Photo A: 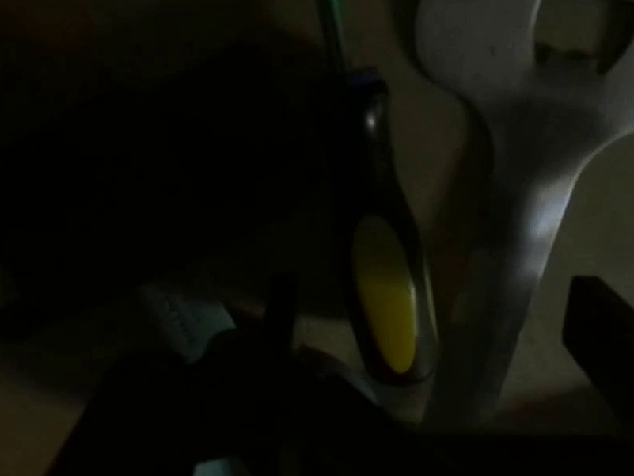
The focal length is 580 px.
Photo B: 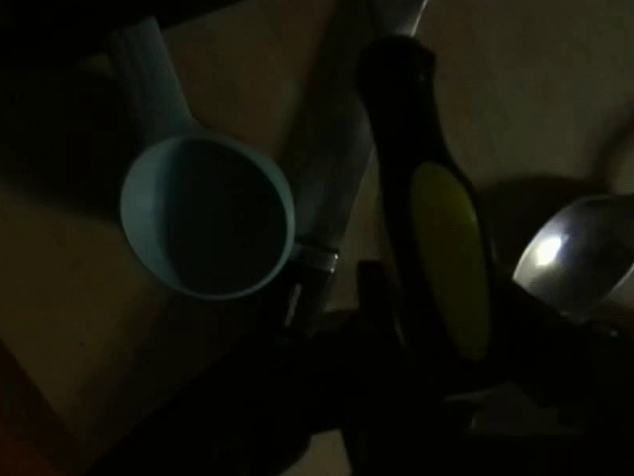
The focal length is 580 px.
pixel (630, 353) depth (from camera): 12 centimetres.
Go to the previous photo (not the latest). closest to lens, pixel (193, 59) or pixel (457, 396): Pixel (193, 59).
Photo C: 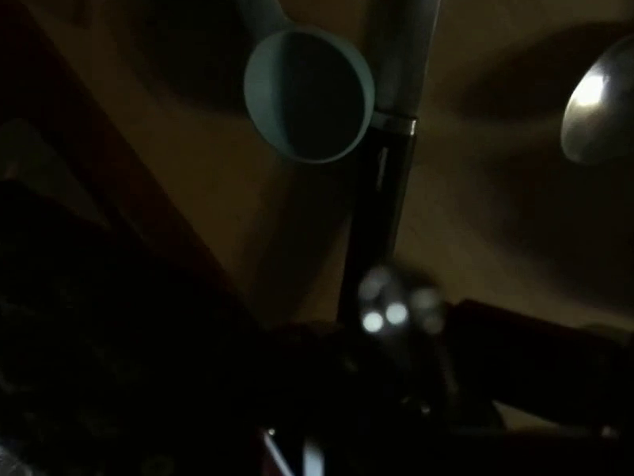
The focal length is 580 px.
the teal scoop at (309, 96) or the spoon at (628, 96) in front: The spoon.
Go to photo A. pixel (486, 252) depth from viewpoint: 18 centimetres.
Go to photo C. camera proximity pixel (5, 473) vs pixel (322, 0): Pixel (322, 0).
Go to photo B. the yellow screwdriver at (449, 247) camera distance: 14 centimetres.
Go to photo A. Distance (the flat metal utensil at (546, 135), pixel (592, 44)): 3 centimetres.
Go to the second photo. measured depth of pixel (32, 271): 29 centimetres.
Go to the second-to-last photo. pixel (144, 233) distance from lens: 24 centimetres.
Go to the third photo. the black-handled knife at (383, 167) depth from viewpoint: 31 centimetres.
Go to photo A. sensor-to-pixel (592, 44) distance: 16 centimetres.
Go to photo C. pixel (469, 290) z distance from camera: 35 centimetres.
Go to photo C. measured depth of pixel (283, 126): 32 centimetres.
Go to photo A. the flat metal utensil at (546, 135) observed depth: 17 centimetres.
